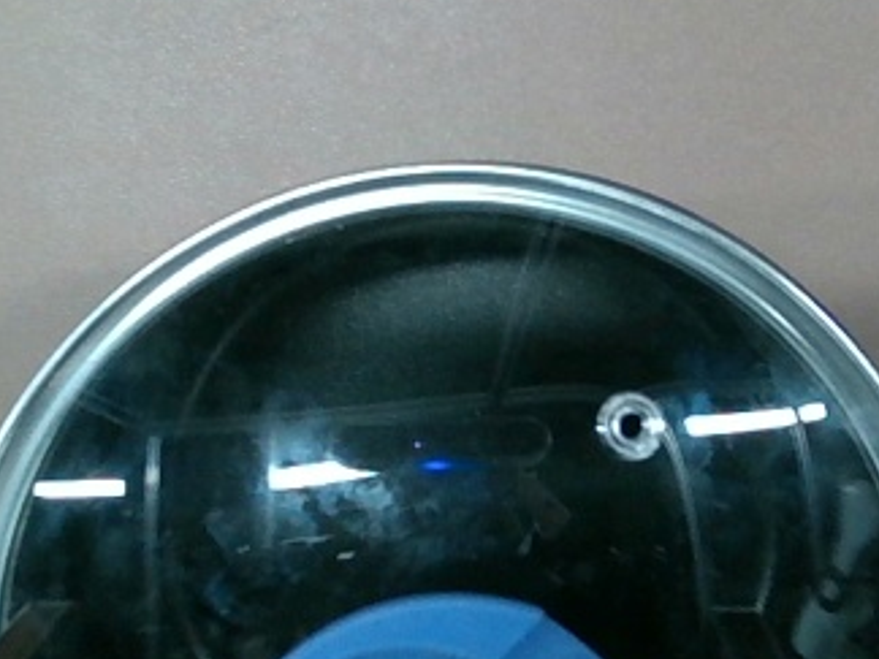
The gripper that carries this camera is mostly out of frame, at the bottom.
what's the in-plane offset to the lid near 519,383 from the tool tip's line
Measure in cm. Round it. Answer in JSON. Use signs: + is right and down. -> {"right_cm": 2, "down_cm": -4}
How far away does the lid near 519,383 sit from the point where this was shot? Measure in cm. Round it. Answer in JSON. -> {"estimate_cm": 18}
